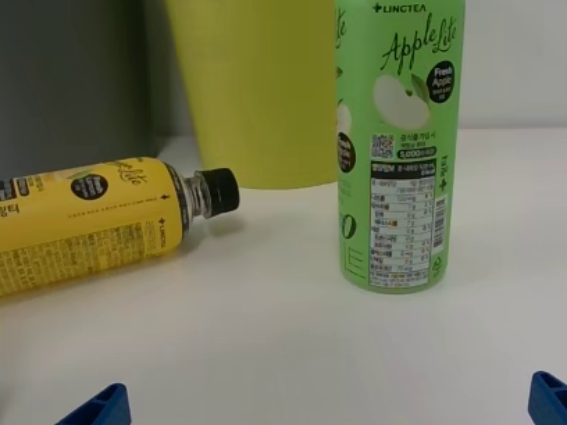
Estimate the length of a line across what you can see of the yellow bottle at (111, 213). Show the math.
True size: about 6.4 cm
Endpoints: (101, 162), (123, 267)
Apparent size = sqrt((123 - 101)^2 + (267 - 162)^2) = 107 px
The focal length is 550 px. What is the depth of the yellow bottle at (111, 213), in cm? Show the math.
Distance = focal length * true size / apparent size = 550 * 6.4 / 107 = 32.9 cm
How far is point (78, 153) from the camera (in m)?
0.463
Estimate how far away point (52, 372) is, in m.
0.254
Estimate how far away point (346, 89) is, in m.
0.266
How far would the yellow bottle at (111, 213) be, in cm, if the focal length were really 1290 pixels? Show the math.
Distance = focal length * true size / apparent size = 1290 * 6.4 / 107 = 77.2 cm
